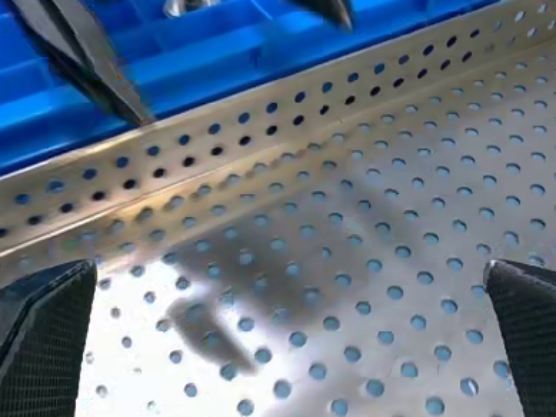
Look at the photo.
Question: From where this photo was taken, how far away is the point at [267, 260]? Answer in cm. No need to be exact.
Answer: 24cm

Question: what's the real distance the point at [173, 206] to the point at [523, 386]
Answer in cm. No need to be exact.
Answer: 19cm

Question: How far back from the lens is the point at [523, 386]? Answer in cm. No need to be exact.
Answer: 9cm

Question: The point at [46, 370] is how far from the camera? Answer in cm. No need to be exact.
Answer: 7cm

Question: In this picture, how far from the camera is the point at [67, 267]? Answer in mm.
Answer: 90mm

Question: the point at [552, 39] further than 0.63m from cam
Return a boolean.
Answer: False

